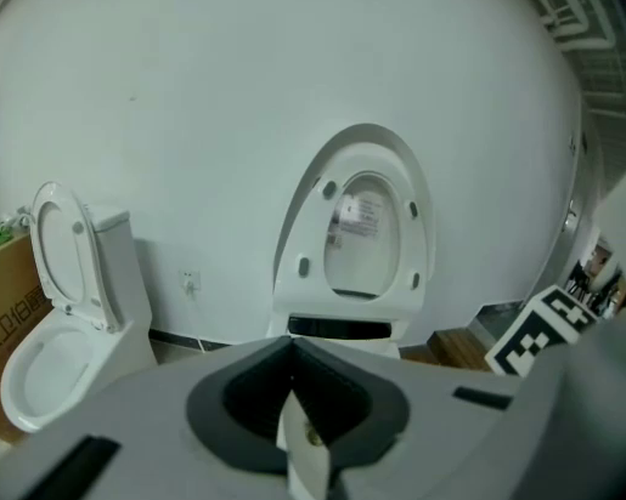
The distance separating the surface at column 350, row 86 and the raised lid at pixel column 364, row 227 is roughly 396 mm.
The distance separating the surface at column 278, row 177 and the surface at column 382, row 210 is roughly 296 mm.
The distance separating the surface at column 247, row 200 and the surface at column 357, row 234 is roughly 325 mm.
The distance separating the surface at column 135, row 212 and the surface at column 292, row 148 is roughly 556 mm.
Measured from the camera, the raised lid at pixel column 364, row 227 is 480 mm away.
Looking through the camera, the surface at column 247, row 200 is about 496 mm away.
